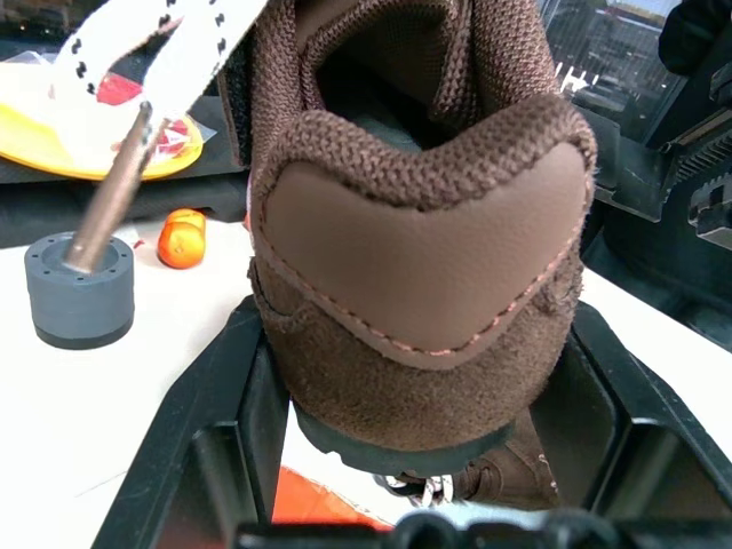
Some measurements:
Quick sanity check: the point at (469, 406) more than 6 in out from the camera? Return JSON. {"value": false}
The point at (229, 181) vs the point at (18, 408): is the first one nearer the camera? Return JSON. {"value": false}
What distance separates the point at (150, 233) from the camera? (Unit: inches) Return JSON. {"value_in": 17.0}
